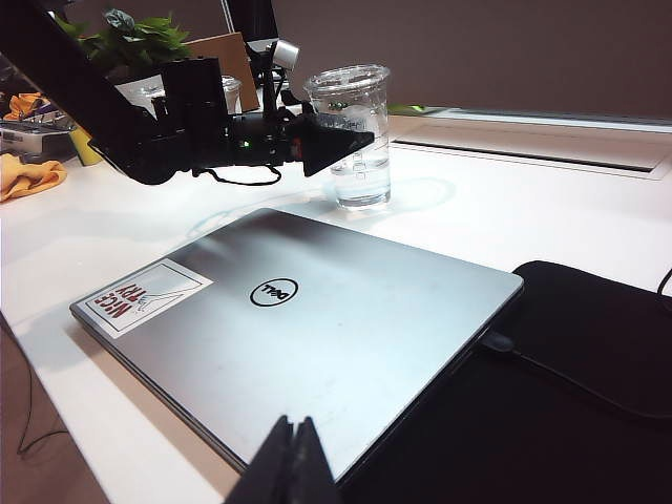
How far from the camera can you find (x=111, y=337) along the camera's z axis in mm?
377

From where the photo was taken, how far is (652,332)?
0.30 meters

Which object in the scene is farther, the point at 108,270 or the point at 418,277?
the point at 108,270

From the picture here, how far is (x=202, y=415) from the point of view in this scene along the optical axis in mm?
288

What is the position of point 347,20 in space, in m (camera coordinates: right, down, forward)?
(0.009, -0.422, 0.880)

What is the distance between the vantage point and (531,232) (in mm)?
448

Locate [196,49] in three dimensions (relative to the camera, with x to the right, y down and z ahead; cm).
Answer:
(-31.2, -43.2, 103.3)

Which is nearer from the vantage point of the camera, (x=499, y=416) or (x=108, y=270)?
(x=499, y=416)

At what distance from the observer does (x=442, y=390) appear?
288 millimetres

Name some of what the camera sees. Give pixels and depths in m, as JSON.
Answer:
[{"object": "leafy plant", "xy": [131, 36], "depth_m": 0.882}]

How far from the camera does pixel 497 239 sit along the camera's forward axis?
0.45 m

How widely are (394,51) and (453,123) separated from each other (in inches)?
6.74

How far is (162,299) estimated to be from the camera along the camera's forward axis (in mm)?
414

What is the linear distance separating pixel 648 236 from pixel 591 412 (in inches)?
8.68

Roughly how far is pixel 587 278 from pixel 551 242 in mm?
71

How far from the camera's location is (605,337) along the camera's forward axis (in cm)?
30.6

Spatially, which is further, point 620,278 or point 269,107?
point 269,107

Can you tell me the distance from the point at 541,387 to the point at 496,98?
0.57m
